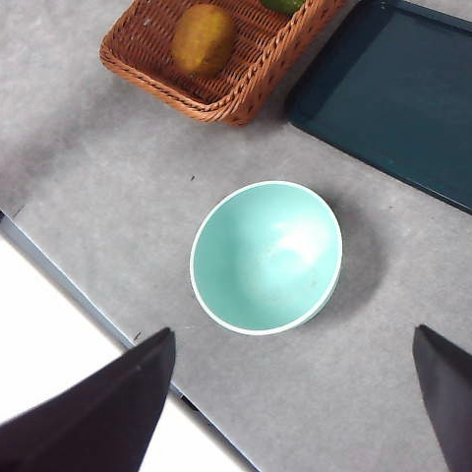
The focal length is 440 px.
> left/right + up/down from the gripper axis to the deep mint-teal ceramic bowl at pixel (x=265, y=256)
Left 2.6 centimeters, down 8.4 centimeters
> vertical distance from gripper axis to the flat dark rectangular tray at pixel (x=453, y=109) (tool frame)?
Up 3.4 centimeters
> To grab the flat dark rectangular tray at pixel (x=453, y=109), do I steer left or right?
Right
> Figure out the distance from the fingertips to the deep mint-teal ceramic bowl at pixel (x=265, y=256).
26.3 centimeters
